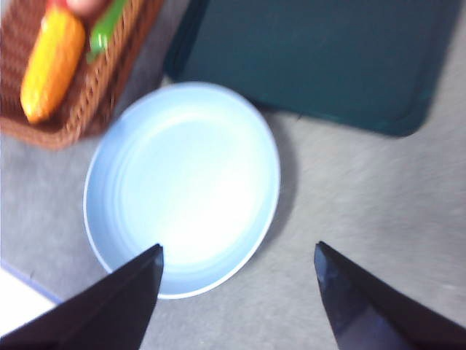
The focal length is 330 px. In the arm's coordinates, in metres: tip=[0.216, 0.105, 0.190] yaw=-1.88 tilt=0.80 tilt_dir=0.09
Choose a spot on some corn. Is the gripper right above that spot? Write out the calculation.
Corn: at (51, 61)
Where the gripper would land: (311, 276)
Offset right in the image ≈ -0.268 m
Offset up in the image ≈ 0.231 m
Image right, in the arm's axes = (cos(yaw), sin(yaw)) = (cos(-1.88), sin(-1.88)) = (-0.304, -0.953)
Image up, in the arm's axes = (-sin(yaw), cos(yaw)) = (0.953, -0.304)
Move = offset right × image right + offset up × image up = -0.268 × (-0.304, -0.953) + 0.231 × (0.953, -0.304) = (0.302, 0.185) m
New position = tip + move = (0.216, 0.105) + (0.302, 0.185) = (0.518, 0.290) m
Distance to move = √(0.302² + 0.185²) = 0.354 m
Lined up (within 0.02 m)? 0.354 ≥ 0.02, so no
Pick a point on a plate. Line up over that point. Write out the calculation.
Plate: at (183, 188)
Where the gripper would land: (311, 276)
Offset right in the image ≈ -0.119 m
Offset up in the image ≈ 0.082 m
Image right, in the arm's axes = (cos(yaw), sin(yaw)) = (cos(-1.88), sin(-1.88)) = (-0.304, -0.953)
Image up, in the arm's axes = (-sin(yaw), cos(yaw)) = (0.953, -0.304)
Move = offset right × image right + offset up × image up = -0.119 × (-0.304, -0.953) + 0.082 × (0.953, -0.304) = (0.114, 0.088) m
New position = tip + move = (0.216, 0.105) + (0.114, 0.088) = (0.330, 0.193) m
Distance to move = √(0.114² + 0.088²) = 0.144 m
Lined up already (within 0.02 m)? 0.144 ≥ 0.02, so no
